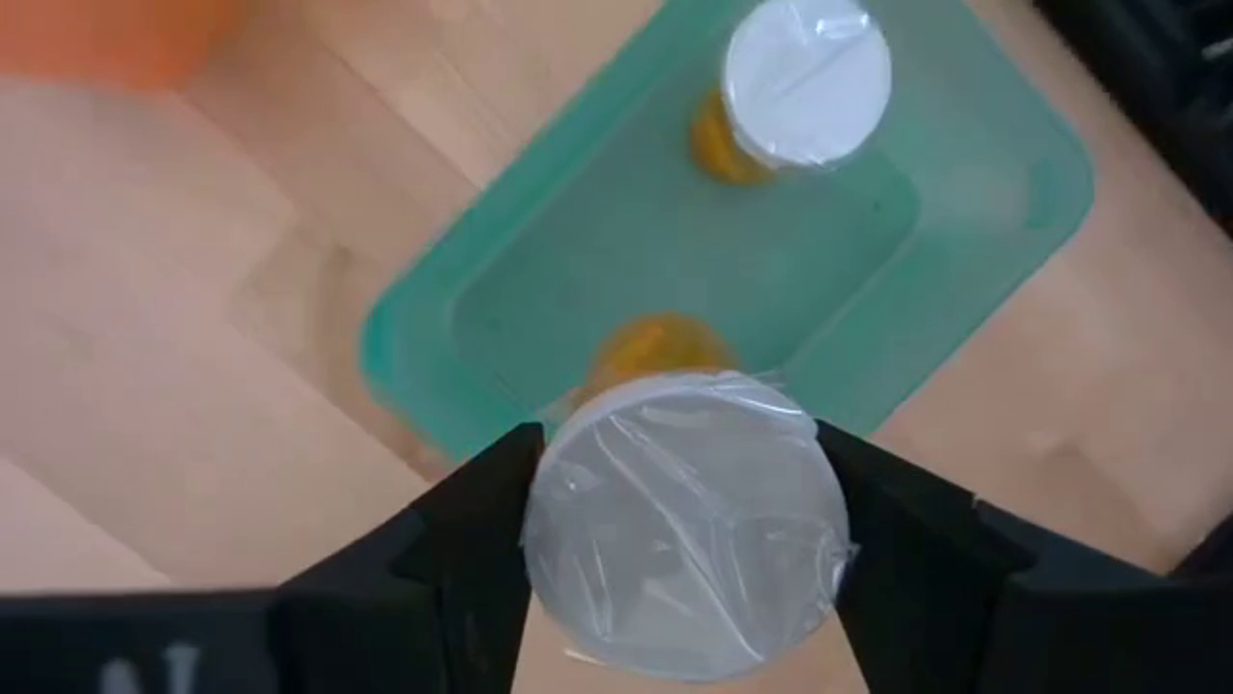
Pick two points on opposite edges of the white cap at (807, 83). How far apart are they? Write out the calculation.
True span ~ 4.6 cm
Edges: (723, 83), (891, 83)
Apparent span = 891 - 723 = 168 px
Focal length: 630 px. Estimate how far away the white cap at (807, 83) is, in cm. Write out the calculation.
Depth = focal length * true span / apparent span = 630 * 4.6 / 168 = 17.2 cm
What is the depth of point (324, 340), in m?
0.235
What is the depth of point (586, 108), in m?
0.232
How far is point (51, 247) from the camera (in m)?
0.223
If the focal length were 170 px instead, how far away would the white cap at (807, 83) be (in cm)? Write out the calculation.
Depth = focal length * true span / apparent span = 170 * 4.6 / 168 = 4.7 cm
